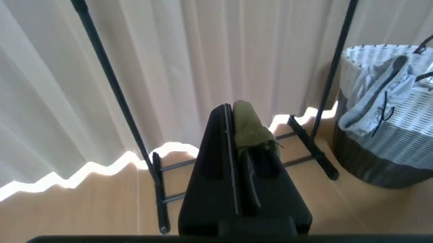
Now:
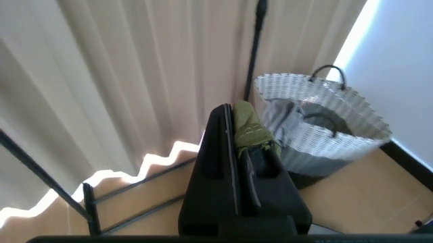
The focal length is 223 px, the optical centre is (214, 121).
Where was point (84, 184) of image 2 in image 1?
[154, 153]
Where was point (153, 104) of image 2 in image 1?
[231, 71]
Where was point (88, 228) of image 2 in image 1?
[155, 192]
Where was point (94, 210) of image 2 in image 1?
[161, 177]
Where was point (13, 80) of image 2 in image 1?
[117, 29]
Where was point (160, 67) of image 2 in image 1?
[242, 31]
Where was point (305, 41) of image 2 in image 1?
[409, 12]
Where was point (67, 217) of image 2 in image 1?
[137, 180]
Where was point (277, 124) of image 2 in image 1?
[377, 87]
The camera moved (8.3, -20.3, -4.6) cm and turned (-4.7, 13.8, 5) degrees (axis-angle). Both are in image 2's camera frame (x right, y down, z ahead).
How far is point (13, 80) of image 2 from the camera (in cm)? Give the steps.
In image 1: (117, 29)
Lens distortion: small
With the camera's turn undone = (117, 29) rotated by (4.7, -13.8, -5) degrees = (27, 3)
Disparity in y = 3 − 80 = -77 px
Pixels from centre = 3 − 121 = -118 px
Depth = (focal length × move down − pixels from centre × move ahead) ÷ disparity = (223 × (-20.3) − (-118) × (-4.6)) ÷ (-77) = (-4526.9 − 542.8) ÷ (-77) = -5069.7 ÷ (-77) = 65.8 cm
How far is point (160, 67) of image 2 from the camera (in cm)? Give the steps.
In image 1: (242, 31)
Lens distortion: small
With the camera's turn undone = (242, 31) rotated by (4.7, -13.8, -5) degrees = (179, 9)
Disparity in y = 9 − 67 = -58 px
Pixels from centre = 9 − 121 = -112 px
Depth = (focal length × move down − pixels from centre × move ahead) ÷ disparity = (223 × (-20.3) − (-112) × (-4.6)) ÷ (-58) = (-4526.9 − 515.2) ÷ (-58) = -5042.1 ÷ (-58) = 86.9 cm
